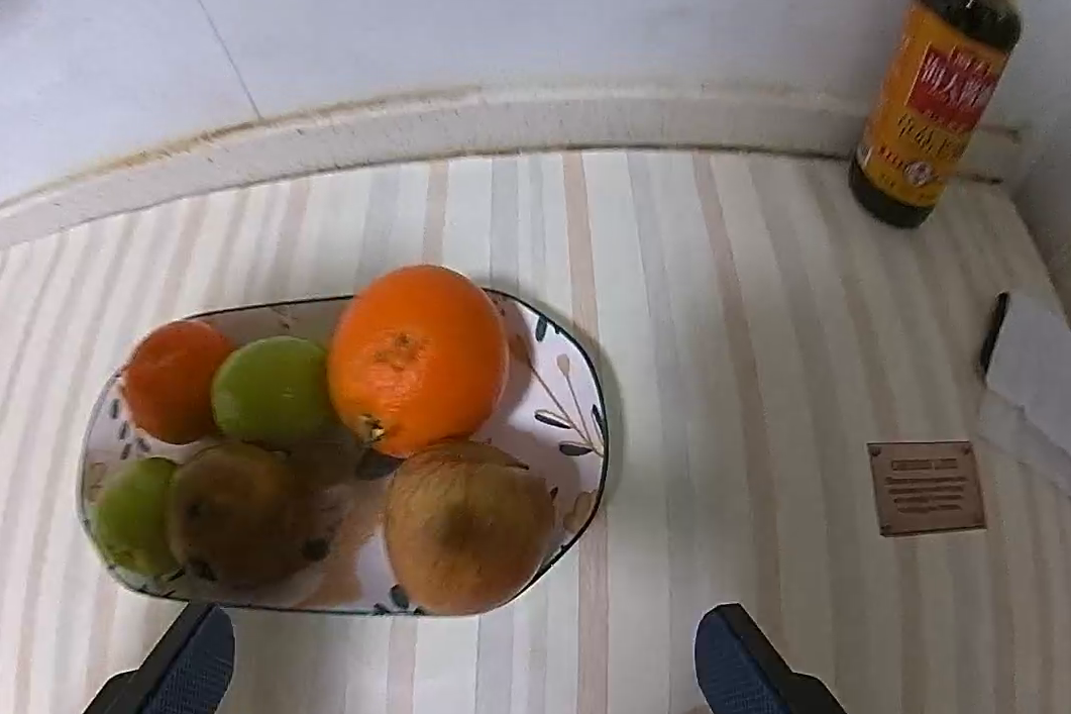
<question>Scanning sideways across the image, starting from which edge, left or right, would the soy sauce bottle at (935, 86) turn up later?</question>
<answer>left</answer>
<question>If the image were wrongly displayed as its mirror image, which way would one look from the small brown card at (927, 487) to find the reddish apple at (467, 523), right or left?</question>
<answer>right</answer>
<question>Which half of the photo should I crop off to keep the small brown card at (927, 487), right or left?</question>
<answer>left</answer>
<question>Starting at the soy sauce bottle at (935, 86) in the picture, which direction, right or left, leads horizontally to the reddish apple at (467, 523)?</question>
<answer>left</answer>
